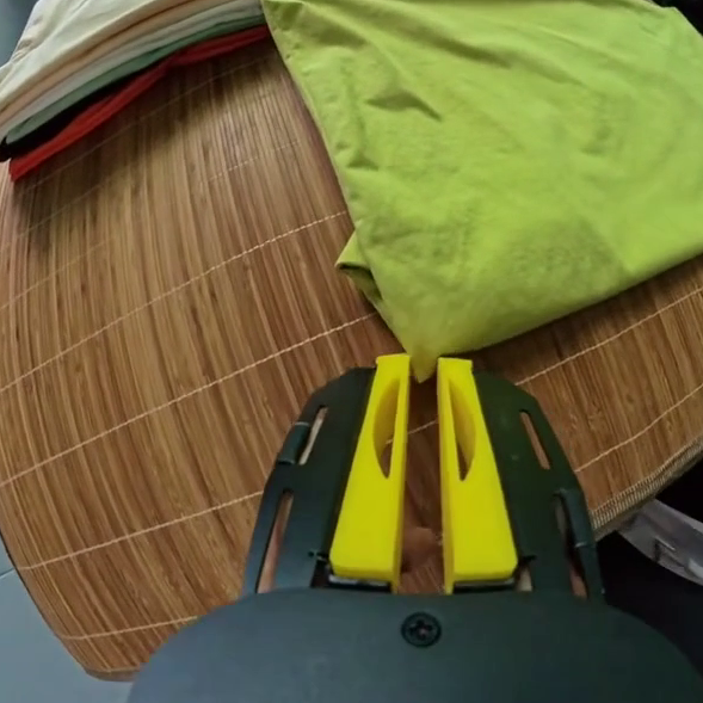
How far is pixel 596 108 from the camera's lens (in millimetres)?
189

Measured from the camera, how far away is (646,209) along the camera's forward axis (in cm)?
17.7

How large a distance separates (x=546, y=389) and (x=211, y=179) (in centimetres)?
26.9

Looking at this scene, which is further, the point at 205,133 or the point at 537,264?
the point at 205,133

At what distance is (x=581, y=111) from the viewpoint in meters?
0.190

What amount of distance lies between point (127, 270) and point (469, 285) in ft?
0.779

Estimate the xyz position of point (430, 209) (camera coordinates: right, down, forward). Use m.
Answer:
(0.042, -0.081, 0.178)

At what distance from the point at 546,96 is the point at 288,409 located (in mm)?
303

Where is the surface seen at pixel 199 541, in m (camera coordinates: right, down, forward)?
(-0.105, 0.120, 0.191)

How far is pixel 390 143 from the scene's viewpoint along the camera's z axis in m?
0.193

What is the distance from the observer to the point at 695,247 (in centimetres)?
16.8

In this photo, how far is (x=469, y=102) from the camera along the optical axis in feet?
0.636

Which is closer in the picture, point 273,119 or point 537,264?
point 537,264

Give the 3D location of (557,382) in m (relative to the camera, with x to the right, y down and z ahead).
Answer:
(0.125, 0.018, 0.179)

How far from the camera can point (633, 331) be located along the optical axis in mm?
175

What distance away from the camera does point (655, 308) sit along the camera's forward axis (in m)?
0.174

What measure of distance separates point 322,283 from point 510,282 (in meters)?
0.108

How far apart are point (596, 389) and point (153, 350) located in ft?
0.957

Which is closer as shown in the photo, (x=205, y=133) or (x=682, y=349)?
(x=682, y=349)

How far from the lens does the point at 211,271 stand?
0.695ft

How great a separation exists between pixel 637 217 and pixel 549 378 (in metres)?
0.146
